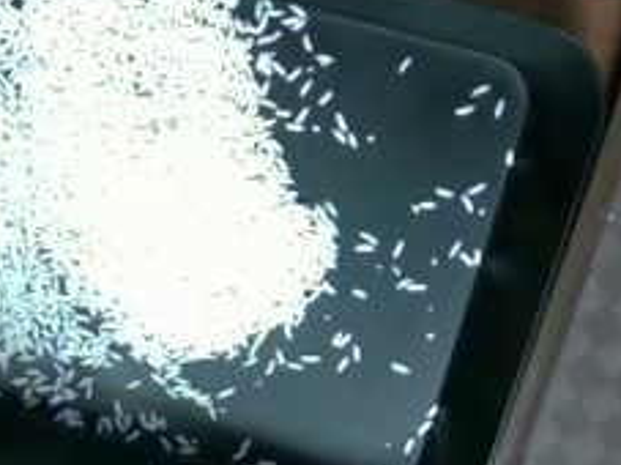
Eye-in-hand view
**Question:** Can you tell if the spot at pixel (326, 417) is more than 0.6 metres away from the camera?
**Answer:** no

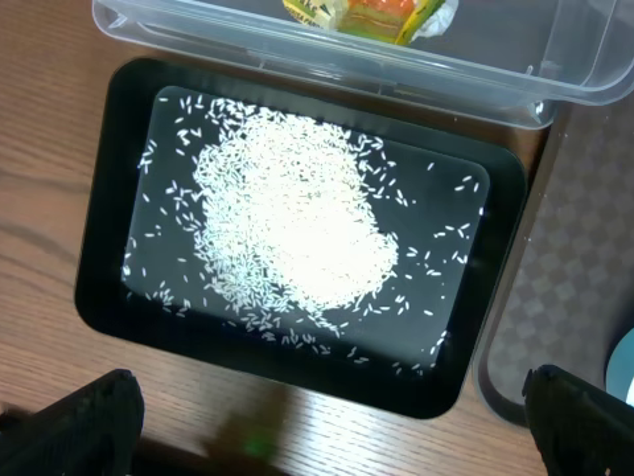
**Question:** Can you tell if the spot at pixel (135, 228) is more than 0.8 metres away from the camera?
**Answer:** no

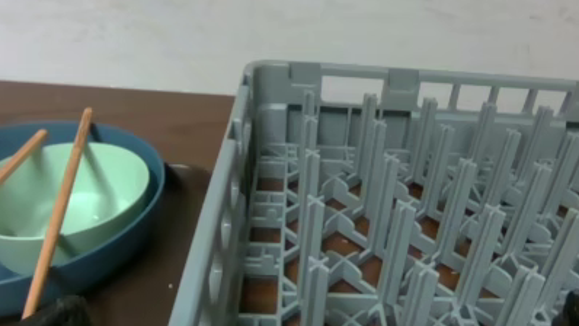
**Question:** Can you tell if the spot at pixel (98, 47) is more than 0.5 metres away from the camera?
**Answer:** yes

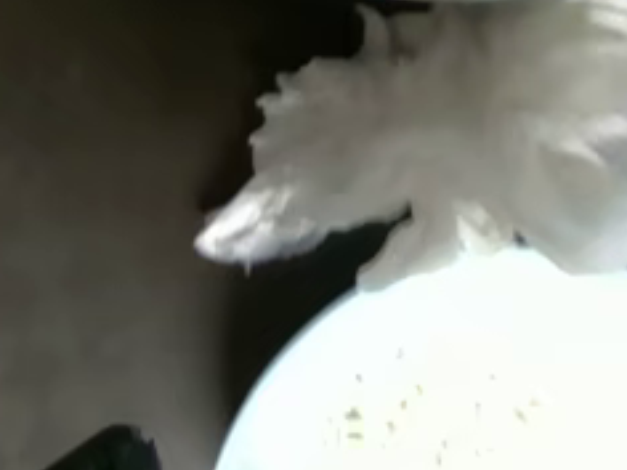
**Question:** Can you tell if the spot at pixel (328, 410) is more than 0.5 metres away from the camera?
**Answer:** no

